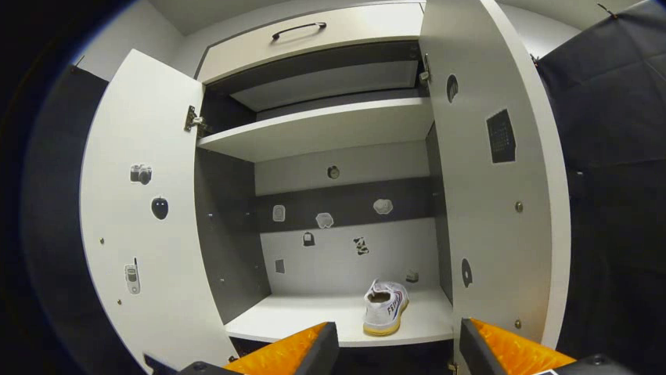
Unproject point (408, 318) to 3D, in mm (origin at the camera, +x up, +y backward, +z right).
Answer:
(-290, -411, 136)

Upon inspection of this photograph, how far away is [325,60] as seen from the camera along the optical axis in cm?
48.4

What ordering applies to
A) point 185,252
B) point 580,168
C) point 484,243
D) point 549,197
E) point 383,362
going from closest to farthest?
1. point 549,197
2. point 484,243
3. point 185,252
4. point 383,362
5. point 580,168

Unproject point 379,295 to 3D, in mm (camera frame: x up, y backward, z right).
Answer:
(-241, -445, 84)

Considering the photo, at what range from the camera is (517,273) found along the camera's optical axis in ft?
0.413

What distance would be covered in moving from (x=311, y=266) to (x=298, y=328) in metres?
0.256

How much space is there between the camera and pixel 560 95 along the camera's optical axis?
67.1 cm

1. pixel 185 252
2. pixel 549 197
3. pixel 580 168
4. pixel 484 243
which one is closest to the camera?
pixel 549 197

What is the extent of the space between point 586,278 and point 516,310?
3.066 ft

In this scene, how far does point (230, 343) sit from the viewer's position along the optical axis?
415mm

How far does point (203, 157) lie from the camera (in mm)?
512

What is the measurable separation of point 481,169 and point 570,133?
3.107 ft

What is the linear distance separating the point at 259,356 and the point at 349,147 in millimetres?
637

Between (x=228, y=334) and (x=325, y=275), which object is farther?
(x=325, y=275)

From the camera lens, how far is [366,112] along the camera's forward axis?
0.439 metres

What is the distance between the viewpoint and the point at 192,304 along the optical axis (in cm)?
36.8

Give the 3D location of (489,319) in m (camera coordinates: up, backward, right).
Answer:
(-0.138, -0.167, 0.138)

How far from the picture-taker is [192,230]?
44.0cm

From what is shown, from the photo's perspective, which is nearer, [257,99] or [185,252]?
[185,252]

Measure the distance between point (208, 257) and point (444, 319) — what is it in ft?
1.631

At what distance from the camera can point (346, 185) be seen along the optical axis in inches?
26.70

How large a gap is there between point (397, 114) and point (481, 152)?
0.290m

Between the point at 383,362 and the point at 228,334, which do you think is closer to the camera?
the point at 228,334
